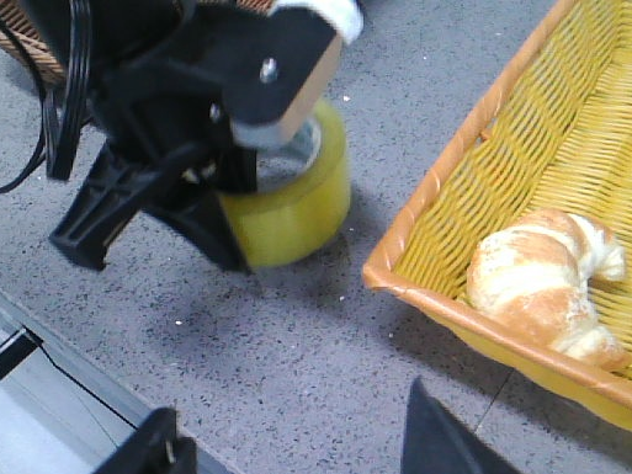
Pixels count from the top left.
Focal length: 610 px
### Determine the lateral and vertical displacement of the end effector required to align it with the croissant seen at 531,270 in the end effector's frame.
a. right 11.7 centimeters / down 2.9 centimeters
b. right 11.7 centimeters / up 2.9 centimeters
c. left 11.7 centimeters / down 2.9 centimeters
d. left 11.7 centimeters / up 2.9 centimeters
a

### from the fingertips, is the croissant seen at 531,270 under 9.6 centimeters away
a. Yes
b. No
b

